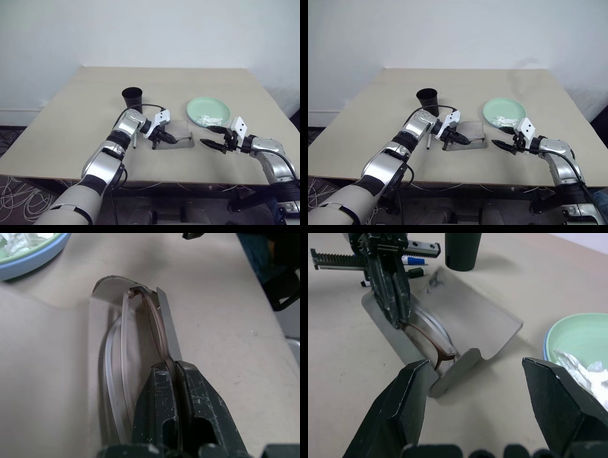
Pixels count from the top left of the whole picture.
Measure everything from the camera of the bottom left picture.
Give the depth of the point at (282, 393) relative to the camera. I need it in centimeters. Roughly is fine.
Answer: Depth: 13 centimeters.
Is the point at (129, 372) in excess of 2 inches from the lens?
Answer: Yes
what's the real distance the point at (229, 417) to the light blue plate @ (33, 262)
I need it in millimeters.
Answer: About 158 millimeters, straight-line.
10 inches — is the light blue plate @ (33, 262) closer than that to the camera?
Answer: Yes
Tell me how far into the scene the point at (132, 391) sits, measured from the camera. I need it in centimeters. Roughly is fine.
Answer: 10 centimeters or so.
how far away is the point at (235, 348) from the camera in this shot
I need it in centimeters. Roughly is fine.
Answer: Roughly 14 centimeters from the viewpoint.
